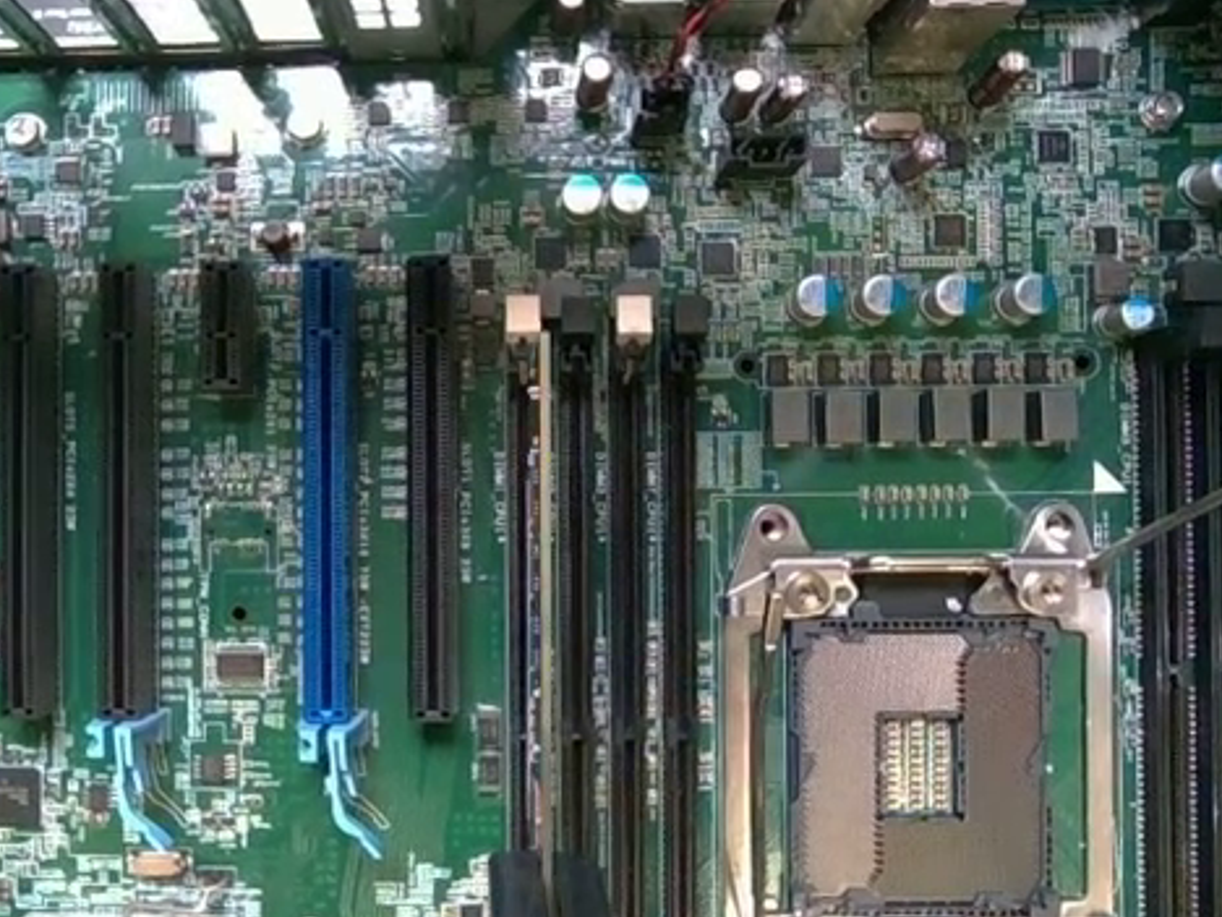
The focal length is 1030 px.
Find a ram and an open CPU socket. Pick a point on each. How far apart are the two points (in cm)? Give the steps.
Ram: at (533, 596), depth ~ 20.6 cm
Open CPU socket: at (925, 764), depth ~ 20.3 cm
Difference in the image plane ~ 8.4 cm
Depth difference = 20.6 - 20.3 = 0.3 cm
Total distance = sqrt(difference in the image plane**2 + depth difference**2) = sqrt(8.4**2 + 0.3**2) = 8.4 cm
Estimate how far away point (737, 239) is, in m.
0.21
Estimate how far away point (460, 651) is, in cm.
20.7
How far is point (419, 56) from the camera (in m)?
0.21
